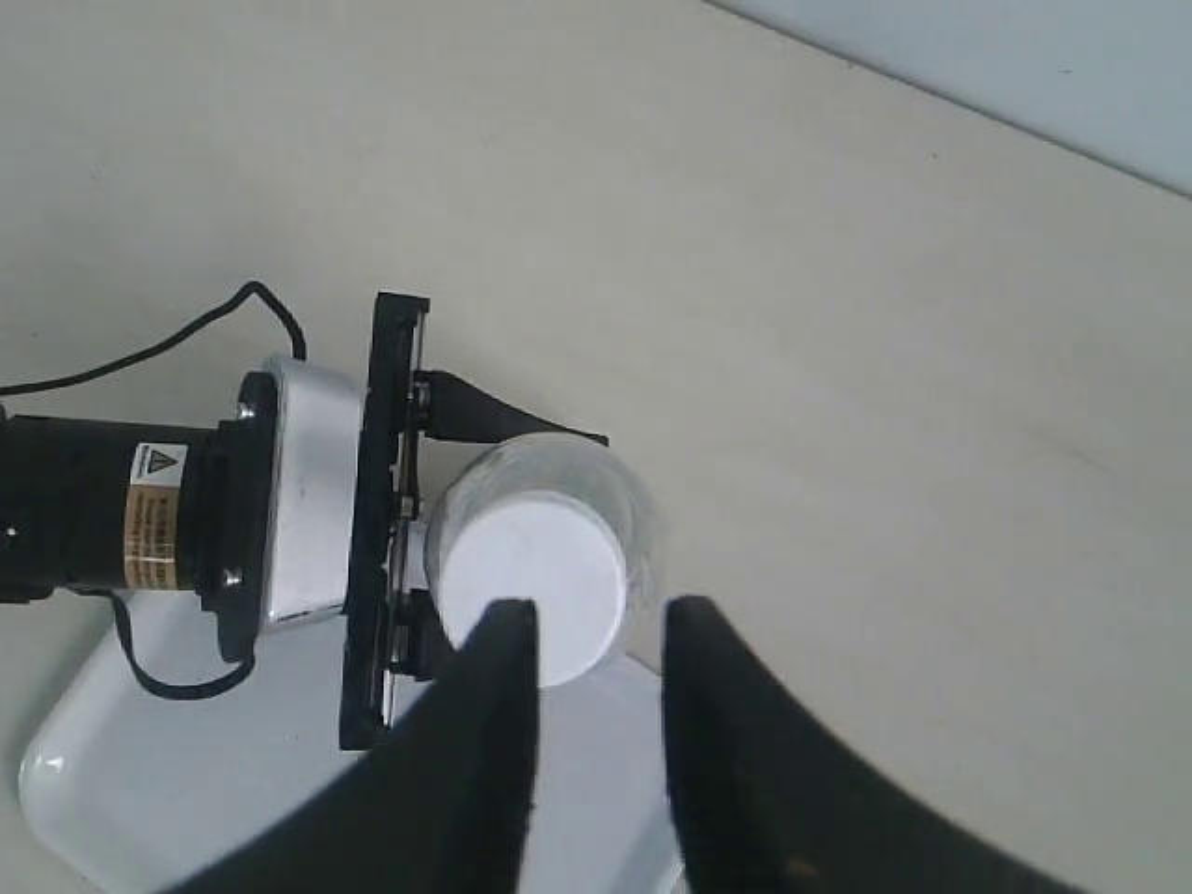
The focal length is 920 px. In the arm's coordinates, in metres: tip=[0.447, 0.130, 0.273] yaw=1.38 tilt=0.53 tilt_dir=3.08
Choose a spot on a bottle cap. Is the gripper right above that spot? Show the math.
Bottle cap: pixel (533, 578)
Where the gripper would land: (619, 640)
Offset right in the image ≈ -0.018 m
Offset up in the image ≈ 0.012 m
Image right, in the arm's axes = (cos(yaw), sin(yaw)) = (cos(1.38), sin(1.38)) = (0.190, 0.982)
Image up, in the arm's axes = (-sin(yaw), cos(yaw)) = (-0.982, 0.190)
Move = offset right × image right + offset up × image up = -0.018 × (0.190, 0.982) + 0.012 × (-0.982, 0.190) = (-0.015, -0.015) m
Goal = tip + move = (0.447, 0.130) + (-0.015, -0.015) = (0.432, 0.115) m
Length of the move = √((-0.015)² + (-0.015)²) = 0.021 m
Lined up (within 0.02 m)? 0.021 ≥ 0.02, so no
